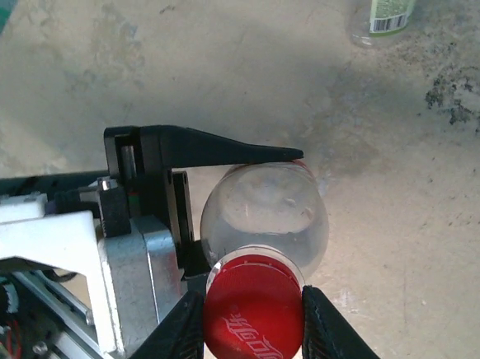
Q1. Tell me the gap between the fingertips and the paper-like green-white label at pixel (391, 14). Report lengths in metres.
A1. 0.278 metres

Q2. how far do the fingers have to go forward to get to the bottle at pixel (264, 230)
Report lengths in metres.
A2. 0.063 metres

Q3. How far off are the gripper fingertips from the red cap, in metres?
A3. 0.011 metres

